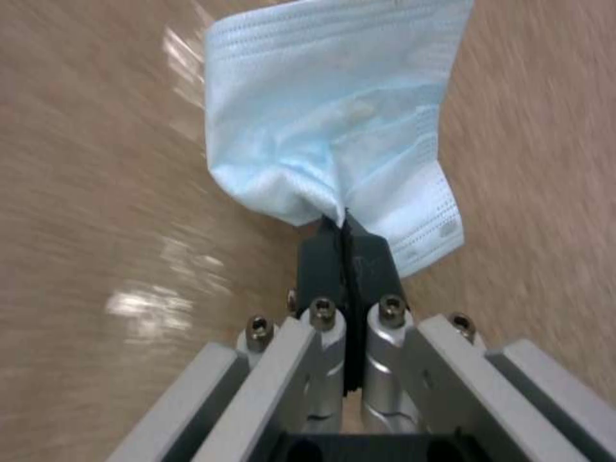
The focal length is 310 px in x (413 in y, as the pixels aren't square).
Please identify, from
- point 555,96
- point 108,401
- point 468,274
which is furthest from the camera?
point 555,96

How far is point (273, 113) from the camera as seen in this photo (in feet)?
0.447

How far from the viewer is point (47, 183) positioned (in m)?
0.149

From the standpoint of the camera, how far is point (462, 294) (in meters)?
0.194

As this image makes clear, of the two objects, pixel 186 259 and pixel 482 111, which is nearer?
pixel 186 259

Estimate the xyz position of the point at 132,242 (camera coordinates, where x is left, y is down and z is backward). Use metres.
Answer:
(0.087, 0.004, -0.154)

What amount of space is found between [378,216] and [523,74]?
18.5 centimetres

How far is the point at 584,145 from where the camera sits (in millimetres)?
247

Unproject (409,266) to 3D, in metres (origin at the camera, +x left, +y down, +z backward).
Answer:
(-0.049, 0.013, -0.153)

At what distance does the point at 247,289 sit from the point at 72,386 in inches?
3.23

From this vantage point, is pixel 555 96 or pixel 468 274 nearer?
pixel 468 274

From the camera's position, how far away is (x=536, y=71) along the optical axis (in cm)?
24.9

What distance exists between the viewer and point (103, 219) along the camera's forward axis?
5.99 inches

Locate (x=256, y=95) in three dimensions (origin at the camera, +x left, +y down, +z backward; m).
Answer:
(0.022, -0.043, -0.131)

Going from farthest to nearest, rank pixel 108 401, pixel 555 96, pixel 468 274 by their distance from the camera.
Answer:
pixel 555 96 > pixel 468 274 > pixel 108 401

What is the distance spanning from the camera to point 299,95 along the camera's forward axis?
0.135 meters

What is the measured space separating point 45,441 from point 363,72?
0.587 feet

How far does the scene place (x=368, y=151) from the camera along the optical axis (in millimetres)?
147

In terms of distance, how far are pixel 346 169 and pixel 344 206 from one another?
0.045 ft

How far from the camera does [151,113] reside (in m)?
0.167

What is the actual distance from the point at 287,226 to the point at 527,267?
16.6 centimetres

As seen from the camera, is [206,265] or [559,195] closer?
[206,265]

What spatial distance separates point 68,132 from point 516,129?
0.935 feet
